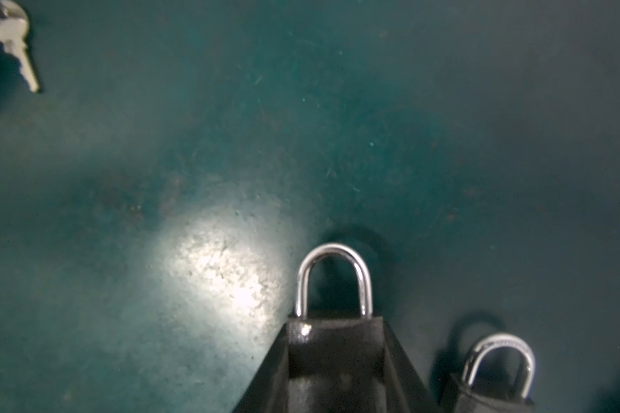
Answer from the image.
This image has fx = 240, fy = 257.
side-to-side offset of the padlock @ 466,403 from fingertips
2.0 in to the right

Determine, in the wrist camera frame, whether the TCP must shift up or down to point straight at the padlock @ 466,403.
Down

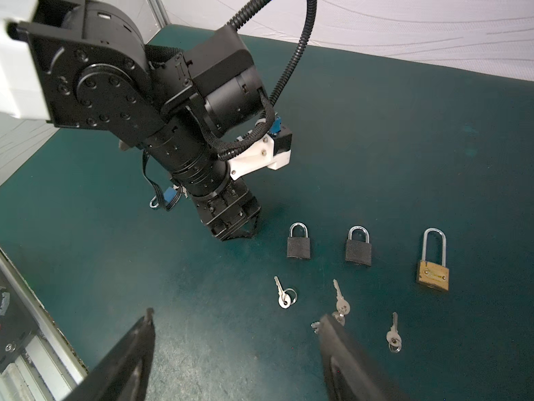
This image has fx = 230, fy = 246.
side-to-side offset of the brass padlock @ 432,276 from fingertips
9.3 in to the right

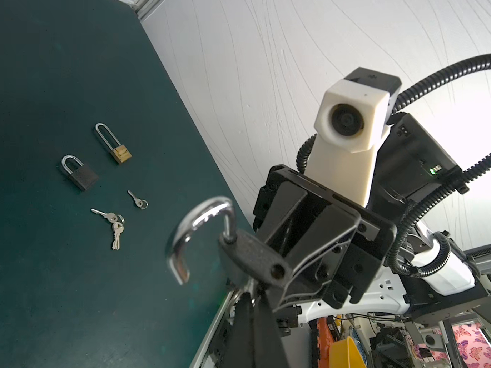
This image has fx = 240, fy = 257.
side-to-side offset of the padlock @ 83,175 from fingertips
9.4 in to the left

